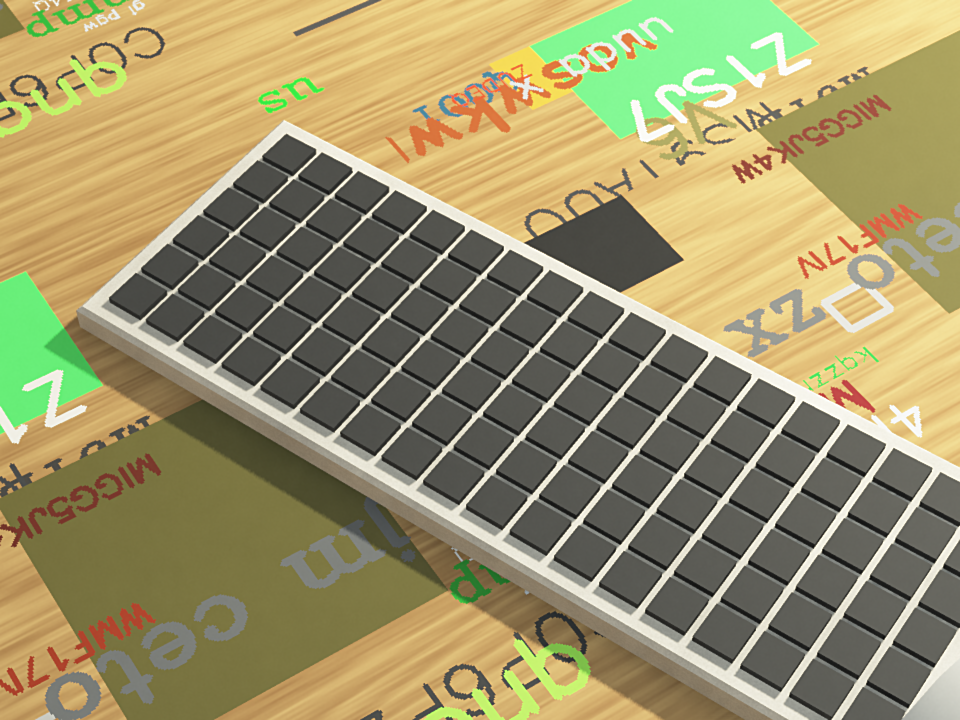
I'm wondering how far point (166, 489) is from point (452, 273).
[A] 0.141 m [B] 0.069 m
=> [A] 0.141 m
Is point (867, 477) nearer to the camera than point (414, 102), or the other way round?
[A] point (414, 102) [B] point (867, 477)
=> [B] point (867, 477)
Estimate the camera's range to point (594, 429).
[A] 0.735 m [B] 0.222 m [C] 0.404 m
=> [A] 0.735 m
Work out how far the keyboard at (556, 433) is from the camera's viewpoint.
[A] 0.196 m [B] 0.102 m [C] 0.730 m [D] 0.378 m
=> [C] 0.730 m
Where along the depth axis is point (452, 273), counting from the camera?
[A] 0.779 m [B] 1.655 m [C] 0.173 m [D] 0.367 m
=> [A] 0.779 m
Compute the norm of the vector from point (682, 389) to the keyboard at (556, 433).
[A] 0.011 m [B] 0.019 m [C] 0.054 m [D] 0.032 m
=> [C] 0.054 m
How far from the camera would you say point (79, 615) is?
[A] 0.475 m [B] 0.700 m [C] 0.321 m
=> [B] 0.700 m
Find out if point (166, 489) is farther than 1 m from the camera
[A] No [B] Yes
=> [A] No
